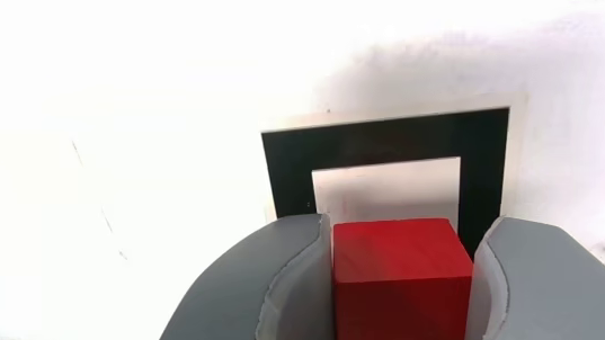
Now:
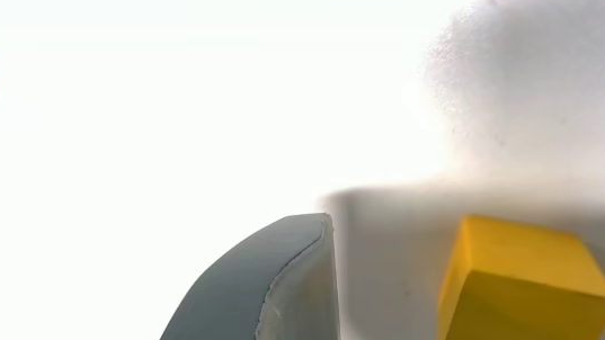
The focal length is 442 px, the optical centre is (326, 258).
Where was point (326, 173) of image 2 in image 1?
out of view
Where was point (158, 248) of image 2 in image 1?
out of view
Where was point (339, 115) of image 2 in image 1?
out of view
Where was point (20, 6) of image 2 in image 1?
out of view
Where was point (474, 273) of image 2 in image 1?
moved
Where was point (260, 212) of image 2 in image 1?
out of view
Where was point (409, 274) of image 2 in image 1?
out of view
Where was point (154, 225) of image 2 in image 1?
out of view
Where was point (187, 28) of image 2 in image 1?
out of view
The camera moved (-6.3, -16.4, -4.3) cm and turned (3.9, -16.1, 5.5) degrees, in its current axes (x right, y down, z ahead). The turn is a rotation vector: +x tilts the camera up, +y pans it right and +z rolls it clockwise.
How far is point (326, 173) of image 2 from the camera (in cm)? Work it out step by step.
In image 1: out of view, so can't triangulate
Depth by eye ~ 15.5 cm
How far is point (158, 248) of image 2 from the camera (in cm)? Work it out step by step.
In image 1: out of view, so can't triangulate
Depth by eye ~ 19.1 cm
